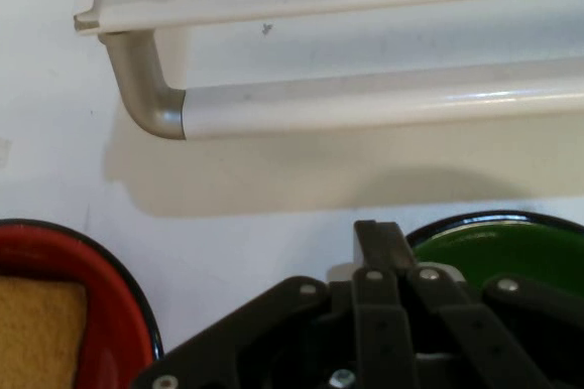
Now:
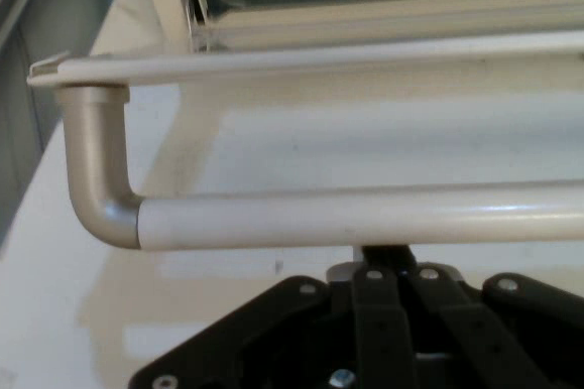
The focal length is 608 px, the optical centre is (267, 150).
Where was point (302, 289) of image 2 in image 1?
on the gripper
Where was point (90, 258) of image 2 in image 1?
[73, 33]
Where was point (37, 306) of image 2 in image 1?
[25, 80]
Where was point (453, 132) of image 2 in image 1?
out of view
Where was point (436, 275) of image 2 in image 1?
on the gripper
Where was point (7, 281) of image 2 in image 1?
out of view
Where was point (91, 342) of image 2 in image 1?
[83, 110]
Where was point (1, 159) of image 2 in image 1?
out of view
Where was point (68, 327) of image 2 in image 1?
[58, 97]
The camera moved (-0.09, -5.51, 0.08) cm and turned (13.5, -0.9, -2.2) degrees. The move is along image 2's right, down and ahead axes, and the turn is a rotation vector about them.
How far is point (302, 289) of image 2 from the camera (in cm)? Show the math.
Same point in image 1: it moves with the camera, so can't triangulate
Depth ≈ 13.2 cm
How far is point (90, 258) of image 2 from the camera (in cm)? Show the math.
Same point in image 1: (73, 33)
Lens distortion: small
Corrected for the turn = (73, 33) rotated by (-13.5, 0.9, 2.2) degrees = (89, 171)
Parallax in y = 171 - 258 = -87 px
Pixels from centre = 171 - 150 = 21 px
Depth = (focal length × move down - pixels from centre × move ahead) / parallax = (608 × (-5.51) - 21 × 0.08) / (-87) = (-3350.08 - 1.68) / (-87) = -3351.76 / (-87) = 38.5 cm
